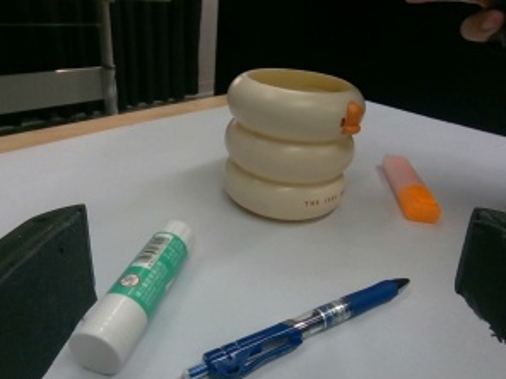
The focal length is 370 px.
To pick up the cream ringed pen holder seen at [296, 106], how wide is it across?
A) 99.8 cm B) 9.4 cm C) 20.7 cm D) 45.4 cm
B
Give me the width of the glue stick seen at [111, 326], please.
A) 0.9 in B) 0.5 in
A
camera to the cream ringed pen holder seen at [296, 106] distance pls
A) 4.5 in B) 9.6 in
B
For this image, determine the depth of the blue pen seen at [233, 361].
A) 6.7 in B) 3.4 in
A
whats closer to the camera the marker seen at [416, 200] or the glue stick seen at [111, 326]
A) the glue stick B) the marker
A
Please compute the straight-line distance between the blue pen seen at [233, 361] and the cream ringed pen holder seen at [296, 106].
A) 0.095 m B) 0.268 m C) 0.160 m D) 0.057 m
C
